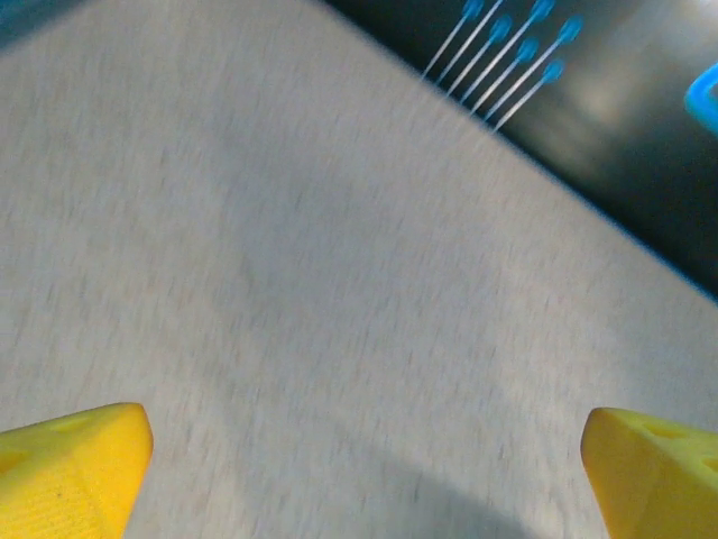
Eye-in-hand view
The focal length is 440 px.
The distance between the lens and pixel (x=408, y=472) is 301 millimetres.
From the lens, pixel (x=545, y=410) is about 380 millimetres away.
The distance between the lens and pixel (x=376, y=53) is 486 millimetres.
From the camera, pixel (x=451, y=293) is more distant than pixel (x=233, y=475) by 133 millimetres.
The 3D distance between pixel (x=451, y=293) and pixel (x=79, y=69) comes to 339 millimetres.
